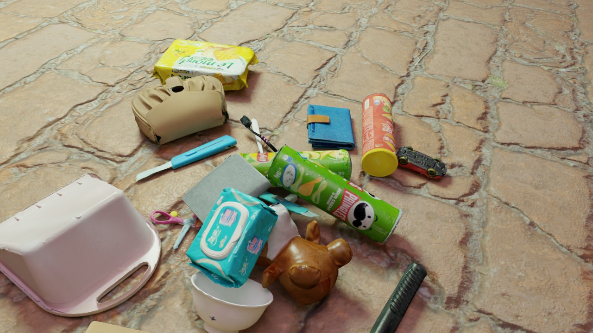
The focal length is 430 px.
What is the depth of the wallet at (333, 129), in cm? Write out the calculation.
Opposite edges: (307, 127), (352, 127)
Physical size: about 10.2 cm
Apparent size = 352 - 307 = 45 px
Depth = focal length * physical size / apparent size = 430 * 10.2 / 45 = 97.5 cm
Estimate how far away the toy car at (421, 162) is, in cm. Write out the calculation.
Opposite edges: (396, 153), (446, 172)
Physical size: about 11.1 cm
Apparent size = sqrt((446 - 396)^2 + (172 - 153)^2) = 53 px
Depth = focal length * physical size / apparent size = 430 * 11.1 / 53 = 90.1 cm
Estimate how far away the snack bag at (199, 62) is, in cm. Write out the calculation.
Opposite edges: (156, 63), (247, 73)
Physical size: about 23.8 cm
Apparent size = sqrt((247 - 156)^2 + (73 - 63)^2) = 92 px
Depth = focal length * physical size / apparent size = 430 * 23.8 / 92 = 111.2 cm
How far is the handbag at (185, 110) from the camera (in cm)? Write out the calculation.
Opposite edges: (135, 120), (224, 91)
Physical size: about 20.6 cm
Apparent size = sqrt((224 - 135)^2 + (120 - 91)^2) = 94 px
Depth = focal length * physical size / apparent size = 430 * 20.6 / 94 = 94.2 cm
